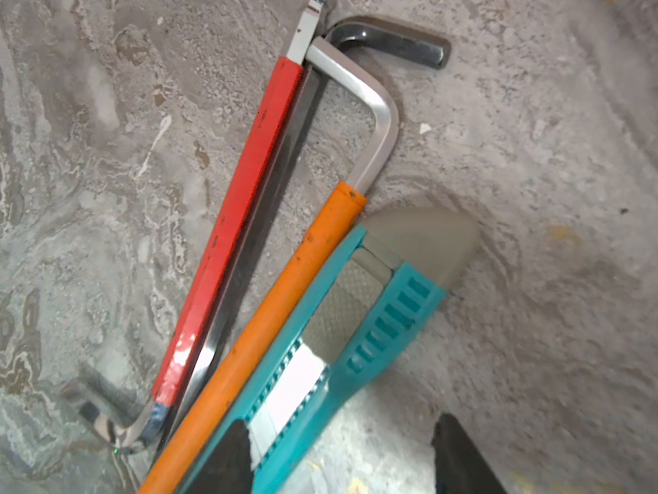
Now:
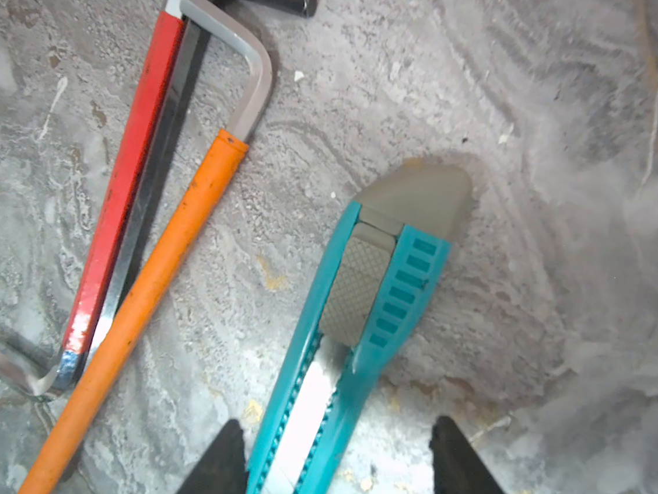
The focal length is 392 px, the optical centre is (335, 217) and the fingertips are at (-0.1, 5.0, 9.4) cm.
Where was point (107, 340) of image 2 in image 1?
[204, 397]
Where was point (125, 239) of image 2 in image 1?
[227, 288]
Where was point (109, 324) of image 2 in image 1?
[205, 378]
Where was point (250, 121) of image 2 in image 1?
[373, 174]
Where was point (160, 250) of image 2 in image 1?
[268, 304]
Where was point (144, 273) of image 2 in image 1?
[249, 328]
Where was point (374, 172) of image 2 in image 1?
[511, 238]
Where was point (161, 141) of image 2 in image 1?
[272, 188]
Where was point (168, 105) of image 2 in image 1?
[282, 151]
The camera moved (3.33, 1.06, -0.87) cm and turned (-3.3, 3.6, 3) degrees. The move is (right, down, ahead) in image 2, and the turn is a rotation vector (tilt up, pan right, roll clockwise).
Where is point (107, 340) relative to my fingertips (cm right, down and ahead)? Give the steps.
In image 1: (204, 397)
Lens distortion: small
Without the rotation = (204, 397) rotated by (3.3, -3.6, -3) degrees = (189, 381)
Parallax in x = 189 - 107 = 82 px
Pixels from centre = 189 - 335 = -146 px
Depth = (focal length * move right - pixels from centre * move ahead) / parallax = (392 * 3.33 - (-146) * (-0.87)) / 82 = (1305.36 - 127.02) / 82 = 1178.34 / 82 = 14.4 cm
Right of the camera: about -8.4 cm
Down from the camera: about 4.3 cm
From the fingertips = (right, down, depth) - fingertips = (-8.4, 4.3, 14.4) - (-0.1, 5.0, 9.4) = (-8.3, -0.7, 5.0) cm
Between the fingers? no
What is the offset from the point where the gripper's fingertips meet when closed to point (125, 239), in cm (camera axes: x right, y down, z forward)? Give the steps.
In image 1: (227, 288)
Lens distortion: small
Without the rotation = (227, 288) rotated by (3.3, -3.6, -3) degrees = (204, 272)
Parallax in x = 204 - 125 = 79 px
Pixels from centre = 204 - 335 = -131 px
Depth = (focal length * move right - pixels from centre * move ahead) / parallax = (392 * 3.33 - (-131) * (-0.87)) / 79 = (1305.36 - 113.97) / 79 = 1191.39 / 79 = 15.1 cm
Right of the camera = (x - centre x) * depth / focal length = (125 - 335) * 15.1 / 392 = -8.1 cm
Down from the camera = (y - centre y) * depth / focal length = (239 - 217) * 15.1 / 392 = 0.8 cm
From the fingertips = (right, down, depth) - fingertips = (-8.1, 0.8, 15.1) - (-0.1, 5.0, 9.4) = (-8.0, -4.2, 5.7) cm
Between the fingers? no
